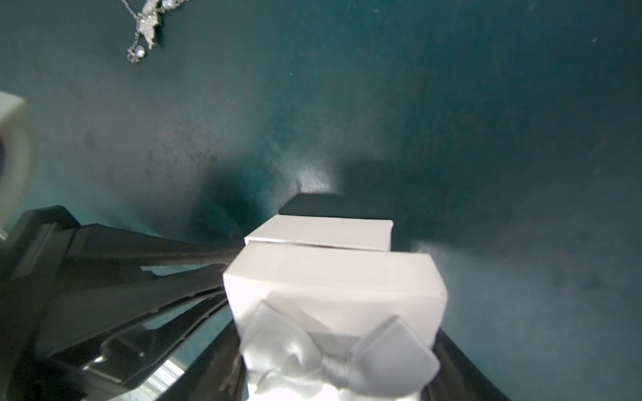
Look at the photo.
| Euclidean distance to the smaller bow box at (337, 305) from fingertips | 3.5 cm. |
